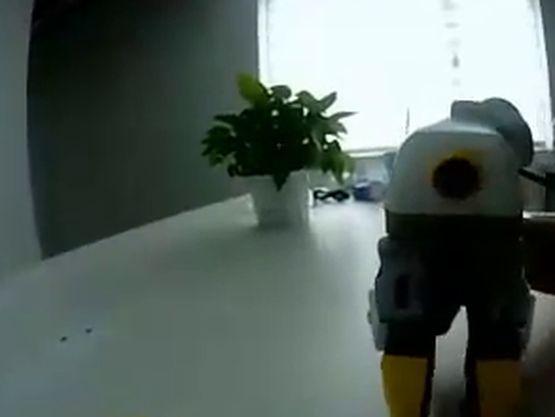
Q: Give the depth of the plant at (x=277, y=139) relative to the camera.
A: Roughly 90.6 centimeters.
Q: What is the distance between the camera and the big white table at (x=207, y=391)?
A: It's 28.8 centimeters away.
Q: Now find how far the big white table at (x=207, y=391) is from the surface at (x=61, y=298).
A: 41.5 centimeters or so.
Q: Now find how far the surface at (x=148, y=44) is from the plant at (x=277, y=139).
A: Around 222.3 centimeters, point to point.
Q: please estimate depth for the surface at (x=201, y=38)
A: Roughly 248.9 centimeters.
